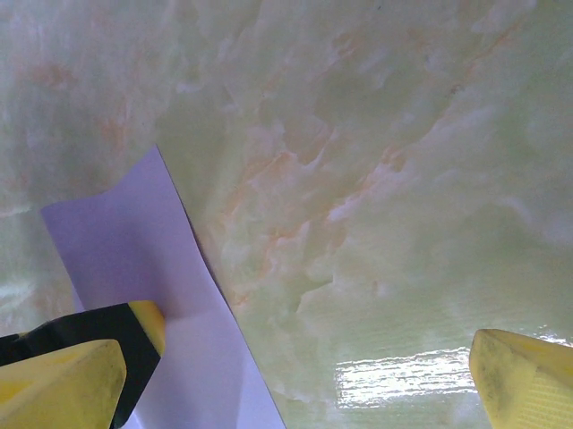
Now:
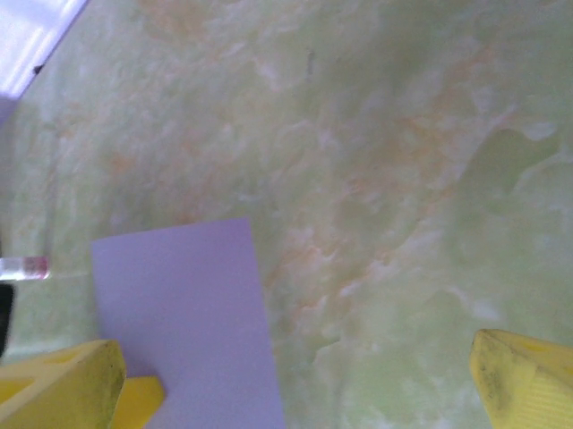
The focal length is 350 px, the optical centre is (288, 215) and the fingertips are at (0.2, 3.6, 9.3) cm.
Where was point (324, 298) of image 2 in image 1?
[307, 224]
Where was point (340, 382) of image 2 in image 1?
[335, 335]
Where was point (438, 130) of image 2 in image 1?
out of view
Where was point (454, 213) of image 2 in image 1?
[519, 71]
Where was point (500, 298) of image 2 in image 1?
out of view
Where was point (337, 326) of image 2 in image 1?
[328, 262]
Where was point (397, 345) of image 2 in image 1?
[417, 286]
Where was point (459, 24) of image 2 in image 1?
out of view
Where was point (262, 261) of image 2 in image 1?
[218, 178]
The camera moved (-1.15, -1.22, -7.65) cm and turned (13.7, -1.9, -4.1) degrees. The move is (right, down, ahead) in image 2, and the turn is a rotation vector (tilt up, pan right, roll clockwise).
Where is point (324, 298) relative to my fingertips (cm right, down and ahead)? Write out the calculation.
Match in image 1: (307, 224)
Lens distortion: small
Without the rotation = (307, 224) rotated by (-13.7, 1.9, 4.1) degrees = (316, 312)
Shift in y = 312 - 298 = 14 px
Pixels from centre = 312 - 215 = 97 px
Depth = (focal length * move down - pixels from centre * move ahead) / shift = (350 * (-1.22) - 97 * (-7.65)) / 14 = (-427 - (-742.05)) / 14 = 315.05 / 14 = 22.5 cm
Right of the camera = (x - centre x) * depth / focal length = (324 - 288) * 22.5 / 350 = 2.3 cm
Down from the camera = (y - centre y) * depth / focal length = (298 - 215) * 22.5 / 350 = 5.3 cm
Offset = (right, down, depth) - fingertips = (2.3, 5.3, 22.5) - (0.2, 3.6, 9.3) = (2.1, 1.7, 13.2) cm
Between the fingers? no
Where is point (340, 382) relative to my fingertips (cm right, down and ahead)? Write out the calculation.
Match in image 1: (335, 335)
Lens distortion: small
Without the rotation = (335, 335) rotated by (-13.7, 1.9, 4.1) degrees = (340, 444)
Shift in y = 444 - 382 = 62 px
Pixels from centre = 444 - 215 = 229 px
Depth = (focal length * move down - pixels from centre * move ahead) / shift = (350 * (-1.22) - 229 * (-7.65)) / 62 = (-427 - (-1751.85)) / 62 = 1324.85 / 62 = 21.4 cm
Right of the camera = (x - centre x) * depth / focal length = (340 - 288) * 21.4 / 350 = 3.2 cm
Down from the camera = (y - centre y) * depth / focal length = (382 - 215) * 21.4 / 350 = 10.2 cm
Offset = (right, down, depth) - fingertips = (3.2, 10.2, 21.4) - (0.2, 3.6, 9.3) = (3.0, 6.6, 12.1) cm
Between the fingers? no
